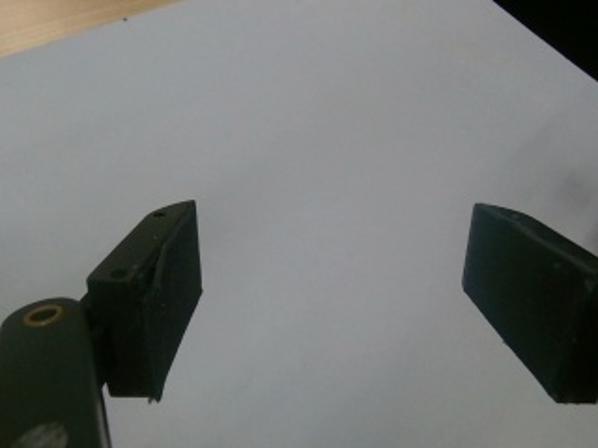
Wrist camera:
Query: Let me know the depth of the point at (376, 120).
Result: It's 33.2 cm away.
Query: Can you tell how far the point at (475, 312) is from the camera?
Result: 27.1 cm or so.
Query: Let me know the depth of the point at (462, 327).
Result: About 26.4 cm.
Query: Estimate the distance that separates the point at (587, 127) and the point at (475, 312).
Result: My estimate is 26.6 cm.
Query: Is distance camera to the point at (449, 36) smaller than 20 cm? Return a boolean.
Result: false
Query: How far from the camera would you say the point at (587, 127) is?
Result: Roughly 40.5 cm from the viewpoint.
